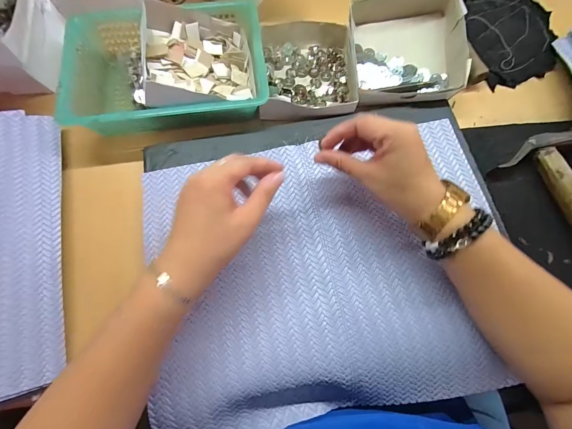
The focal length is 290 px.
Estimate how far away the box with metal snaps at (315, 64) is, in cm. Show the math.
Edges: (309, 21), (309, 119)
True span ≈ 14.0 cm
Apparent span = 119 − 21 = 98 px
Depth = focal length × true span ÷ apparent span = 290 × 14.0 ÷ 98 = 41.4 cm
